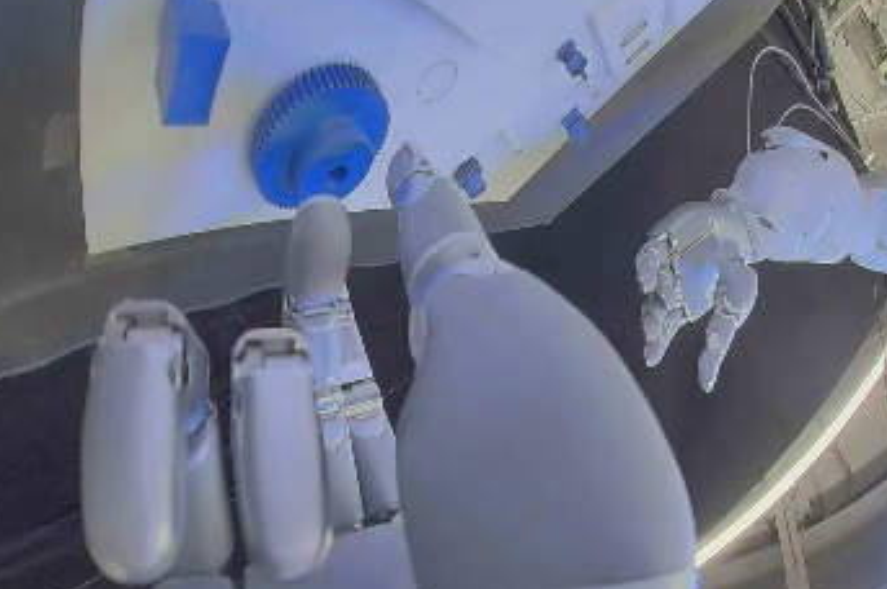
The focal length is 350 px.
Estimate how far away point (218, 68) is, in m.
0.062
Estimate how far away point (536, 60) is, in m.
0.183
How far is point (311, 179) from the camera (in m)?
0.123
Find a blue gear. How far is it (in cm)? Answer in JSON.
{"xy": [327, 127], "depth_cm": 11.7}
